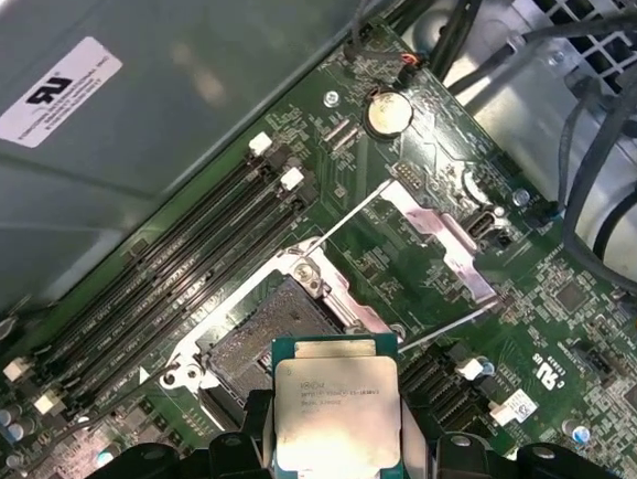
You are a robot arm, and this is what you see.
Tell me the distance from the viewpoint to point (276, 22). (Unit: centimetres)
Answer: Approximately 14.6 centimetres.
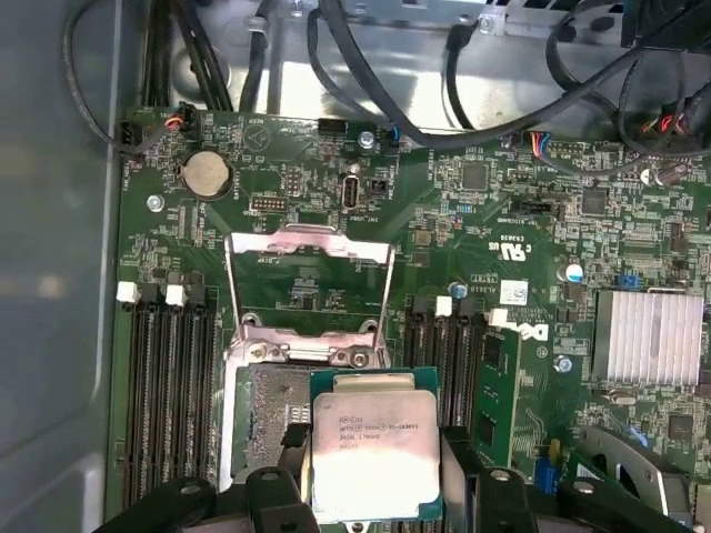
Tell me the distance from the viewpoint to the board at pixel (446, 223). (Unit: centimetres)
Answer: Approximately 20.6 centimetres.
